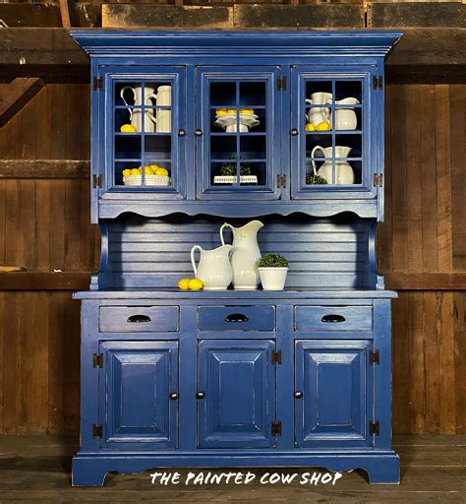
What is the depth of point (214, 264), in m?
3.133
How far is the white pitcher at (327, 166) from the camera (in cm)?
307.2
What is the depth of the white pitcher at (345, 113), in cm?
305.3
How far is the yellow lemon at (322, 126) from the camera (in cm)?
304.3
